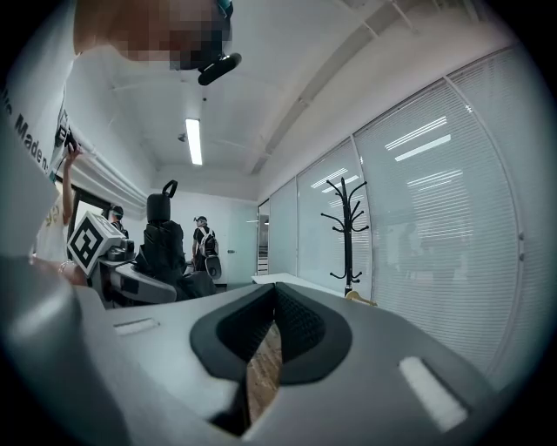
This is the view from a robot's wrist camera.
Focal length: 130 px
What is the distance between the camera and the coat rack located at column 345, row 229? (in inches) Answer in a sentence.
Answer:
Measured from the camera, the coat rack located at column 345, row 229 is 41 in away.
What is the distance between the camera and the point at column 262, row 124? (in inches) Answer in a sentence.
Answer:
Measured from the camera, the point at column 262, row 124 is 101 in away.
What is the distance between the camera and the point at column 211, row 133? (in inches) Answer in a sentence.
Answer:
Measured from the camera, the point at column 211, row 133 is 103 in away.
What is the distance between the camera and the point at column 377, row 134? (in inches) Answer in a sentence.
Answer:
Measured from the camera, the point at column 377, row 134 is 44 in away.
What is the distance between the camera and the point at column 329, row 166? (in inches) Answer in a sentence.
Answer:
Measured from the camera, the point at column 329, row 166 is 71 in away.
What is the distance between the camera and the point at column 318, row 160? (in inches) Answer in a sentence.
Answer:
Measured from the camera, the point at column 318, row 160 is 80 in away.
